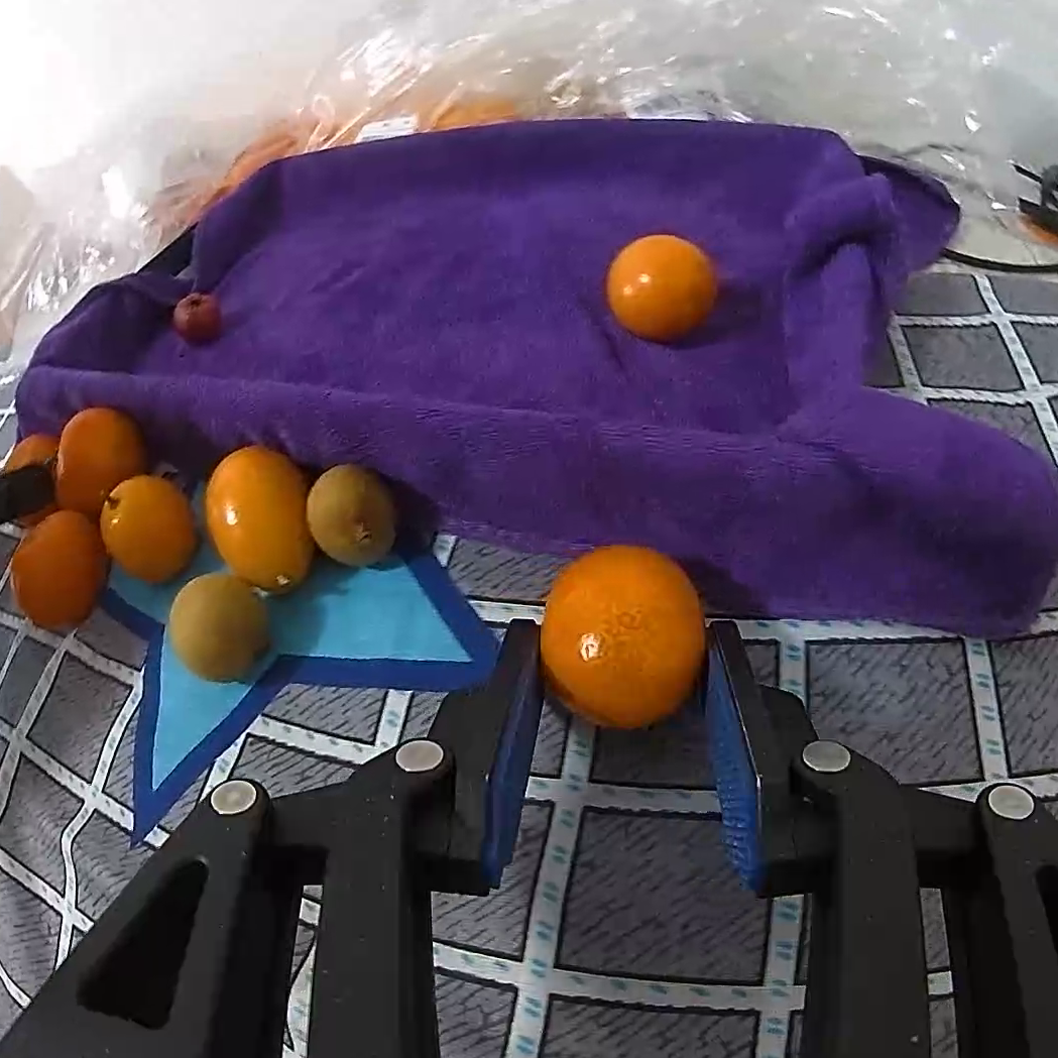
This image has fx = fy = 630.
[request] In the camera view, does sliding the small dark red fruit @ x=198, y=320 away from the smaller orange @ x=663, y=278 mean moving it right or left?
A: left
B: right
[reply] A
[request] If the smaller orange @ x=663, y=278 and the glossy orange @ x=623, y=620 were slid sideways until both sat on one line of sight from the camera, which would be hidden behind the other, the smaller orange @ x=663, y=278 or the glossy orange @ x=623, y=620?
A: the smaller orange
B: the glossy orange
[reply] A
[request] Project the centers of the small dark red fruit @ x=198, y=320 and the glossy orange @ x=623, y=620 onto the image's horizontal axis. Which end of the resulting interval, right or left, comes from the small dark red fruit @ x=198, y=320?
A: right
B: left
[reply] B
